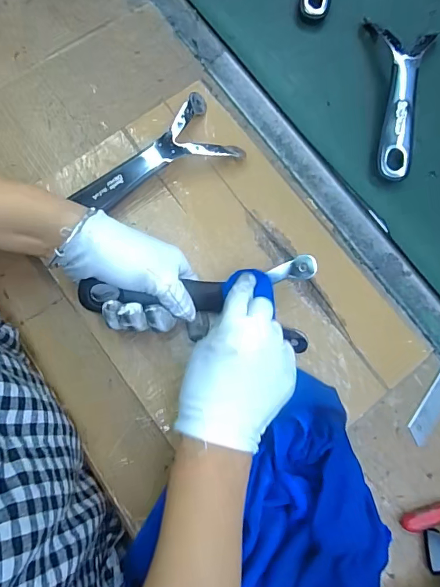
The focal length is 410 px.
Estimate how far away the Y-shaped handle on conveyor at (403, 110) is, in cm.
43.4
